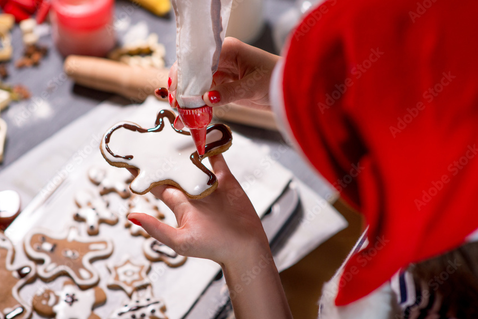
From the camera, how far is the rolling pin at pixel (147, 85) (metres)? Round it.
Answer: 1.01 metres
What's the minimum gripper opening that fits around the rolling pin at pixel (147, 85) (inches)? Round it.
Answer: 2 inches
